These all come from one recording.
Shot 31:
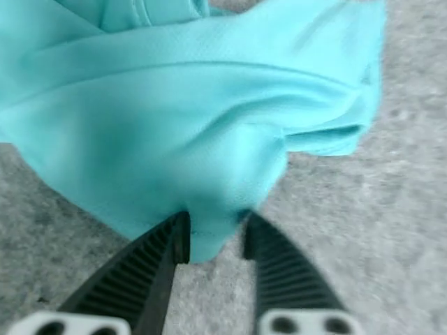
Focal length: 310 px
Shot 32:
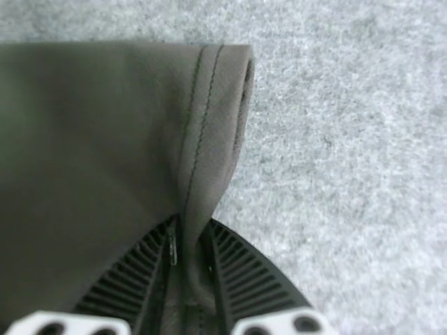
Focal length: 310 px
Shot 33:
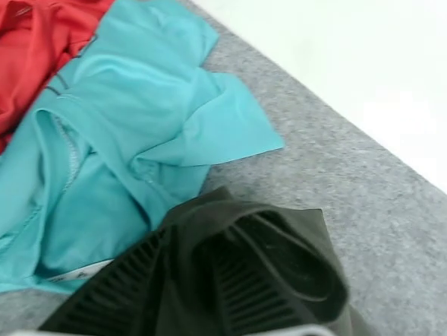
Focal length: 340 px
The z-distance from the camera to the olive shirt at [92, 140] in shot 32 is 5.4 inches.
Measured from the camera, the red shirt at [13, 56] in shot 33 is 9.9 inches away.
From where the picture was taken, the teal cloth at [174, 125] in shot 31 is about 5.3 inches away.
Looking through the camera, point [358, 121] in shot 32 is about 5.8 inches away.
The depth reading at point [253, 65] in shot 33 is 14.8 inches.
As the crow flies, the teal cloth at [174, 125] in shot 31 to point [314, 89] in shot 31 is 2.4 inches.
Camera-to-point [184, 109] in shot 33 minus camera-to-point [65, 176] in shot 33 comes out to 2.6 inches.
